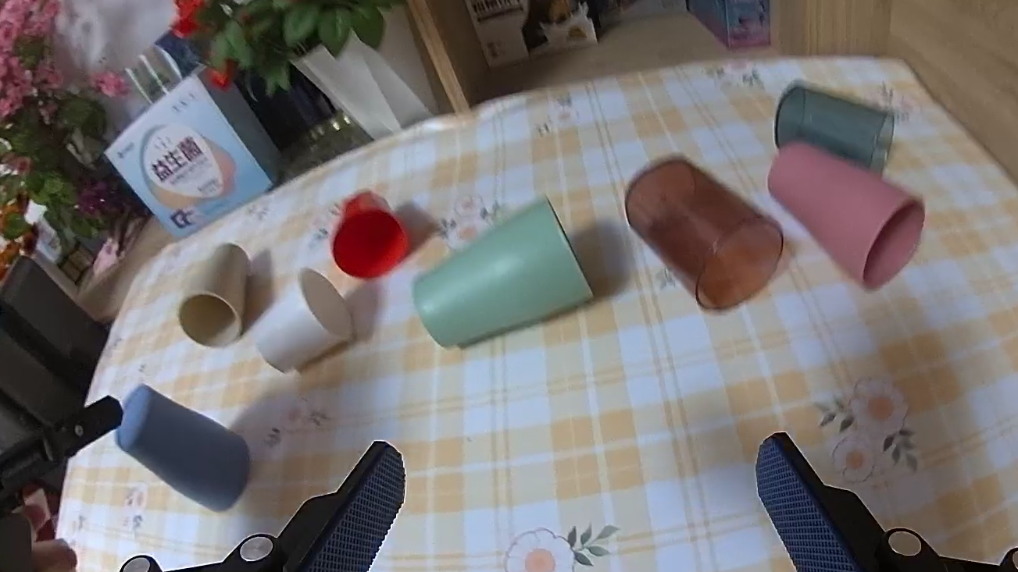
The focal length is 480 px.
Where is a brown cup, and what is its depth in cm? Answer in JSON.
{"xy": [711, 236], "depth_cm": 26.1}
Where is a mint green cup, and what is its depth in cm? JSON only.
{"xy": [520, 275], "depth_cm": 28.5}
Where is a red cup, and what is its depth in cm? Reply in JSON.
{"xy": [863, 218], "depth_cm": 25.1}
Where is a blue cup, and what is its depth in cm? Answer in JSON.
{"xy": [186, 448], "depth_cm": 25.3}
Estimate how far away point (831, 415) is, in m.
0.25
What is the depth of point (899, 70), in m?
0.42
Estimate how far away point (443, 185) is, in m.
0.45
